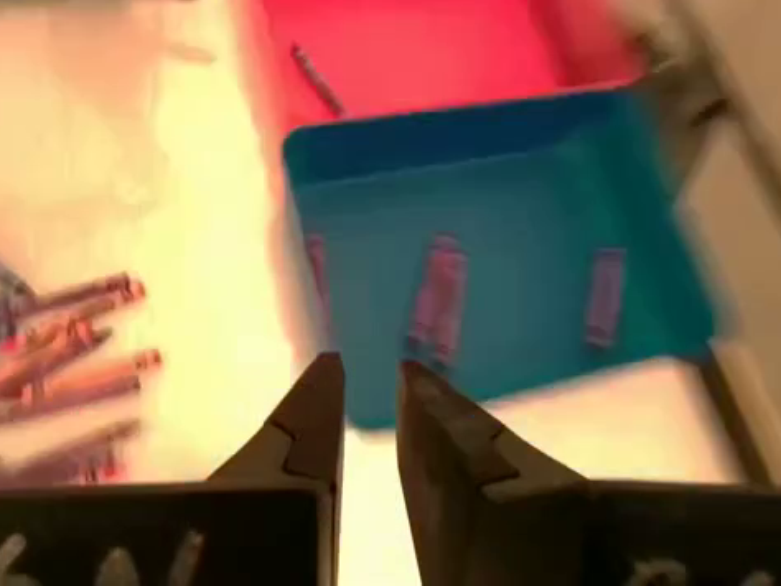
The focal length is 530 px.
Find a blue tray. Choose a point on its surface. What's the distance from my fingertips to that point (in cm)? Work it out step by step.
Where the fingertips would meet: pixel (374, 382), depth ~ 10.9 cm
Blue tray: pixel (531, 175), depth ~ 41.2 cm
Ahead = object depth - fingertip depth = 41.2 - 10.9 = 30.3 cm
Right of the fingertips ~ 15.1 cm
Down from the fingertips ~ -10.9 cm
Distance = sqrt(ahead**2 + right**2 + down**2) = sqrt(30.3**2 + 15.1**2 + (-10.9)**2) = 35.6 cm
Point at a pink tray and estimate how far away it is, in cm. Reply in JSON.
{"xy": [412, 51], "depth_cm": 42.2}
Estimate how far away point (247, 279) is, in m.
0.360
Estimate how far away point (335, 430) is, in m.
0.072
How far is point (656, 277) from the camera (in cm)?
36.1
